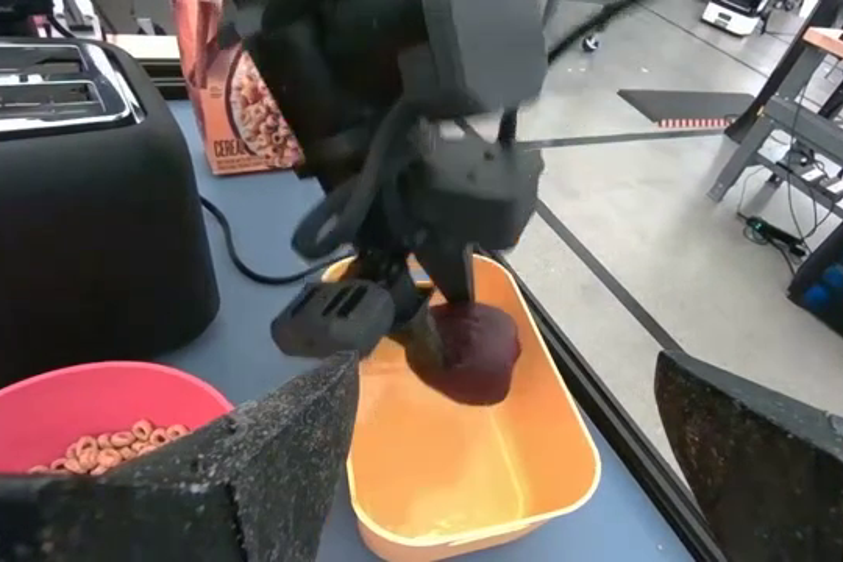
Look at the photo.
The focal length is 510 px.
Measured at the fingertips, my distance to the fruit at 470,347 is 0.20 meters.
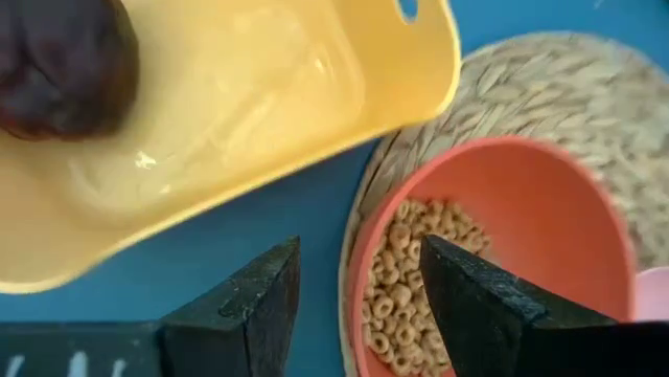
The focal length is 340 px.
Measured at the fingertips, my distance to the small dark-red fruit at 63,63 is 0.14 meters.
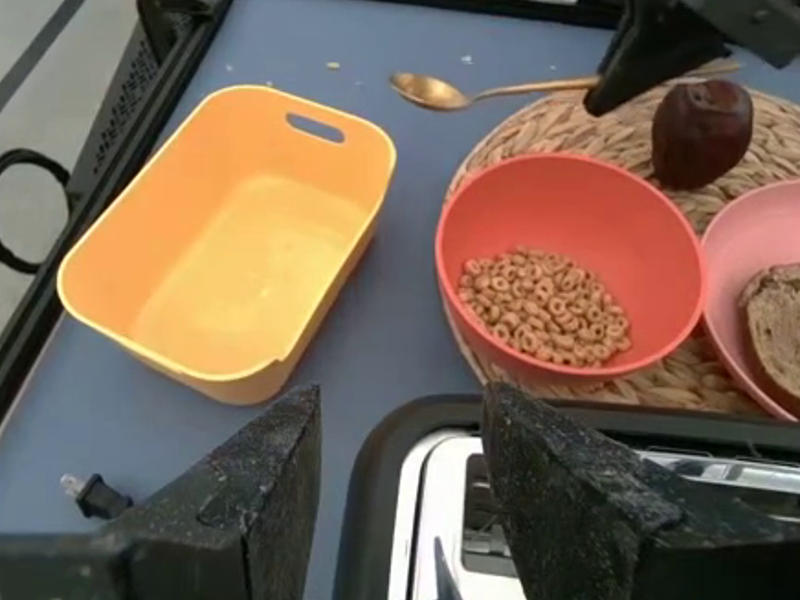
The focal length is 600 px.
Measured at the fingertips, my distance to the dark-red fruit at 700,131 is 0.37 meters.
